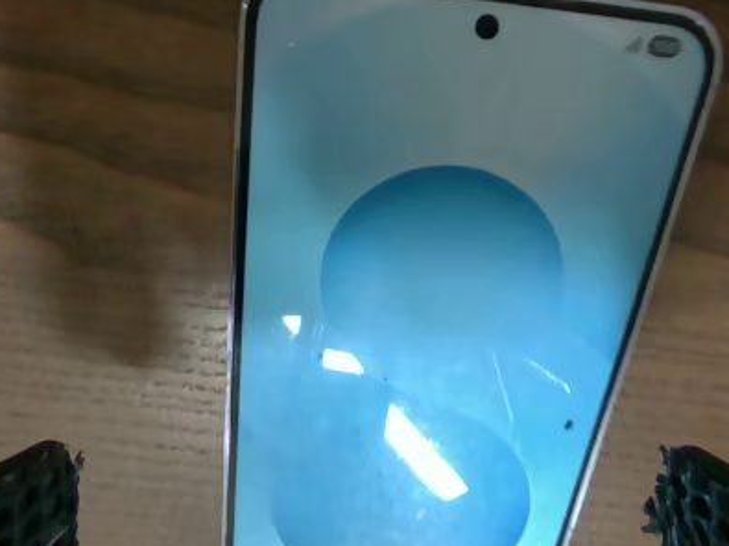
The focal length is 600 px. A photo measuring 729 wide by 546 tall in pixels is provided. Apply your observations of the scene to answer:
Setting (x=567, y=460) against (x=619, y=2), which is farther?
(x=567, y=460)

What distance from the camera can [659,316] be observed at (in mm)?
112

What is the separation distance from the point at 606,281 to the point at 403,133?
4.2cm

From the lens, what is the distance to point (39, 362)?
0.375ft

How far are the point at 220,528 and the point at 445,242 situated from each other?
0.083 m

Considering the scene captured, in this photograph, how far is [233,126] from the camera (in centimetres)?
9.8

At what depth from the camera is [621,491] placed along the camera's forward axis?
0.128 m

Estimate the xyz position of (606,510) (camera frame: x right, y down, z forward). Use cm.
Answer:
(5.3, 5.2, 13.0)

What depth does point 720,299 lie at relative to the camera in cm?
11.1

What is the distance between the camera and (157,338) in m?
0.113

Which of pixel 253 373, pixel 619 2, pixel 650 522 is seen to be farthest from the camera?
pixel 650 522

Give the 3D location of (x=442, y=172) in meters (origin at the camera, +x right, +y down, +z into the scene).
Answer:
(0.012, -0.016, 0.093)

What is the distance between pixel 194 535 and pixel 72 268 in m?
0.065

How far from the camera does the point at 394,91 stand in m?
0.088

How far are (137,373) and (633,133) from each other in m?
0.097

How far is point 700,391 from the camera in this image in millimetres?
119

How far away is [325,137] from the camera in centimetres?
9.1

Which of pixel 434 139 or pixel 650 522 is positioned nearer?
pixel 434 139

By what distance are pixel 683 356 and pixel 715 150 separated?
4.0 cm

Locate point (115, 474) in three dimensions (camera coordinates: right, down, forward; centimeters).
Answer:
(-5.2, 4.2, 12.5)

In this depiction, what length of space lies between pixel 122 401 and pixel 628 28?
11.0 centimetres

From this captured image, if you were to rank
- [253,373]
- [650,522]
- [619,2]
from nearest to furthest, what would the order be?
1. [619,2]
2. [253,373]
3. [650,522]
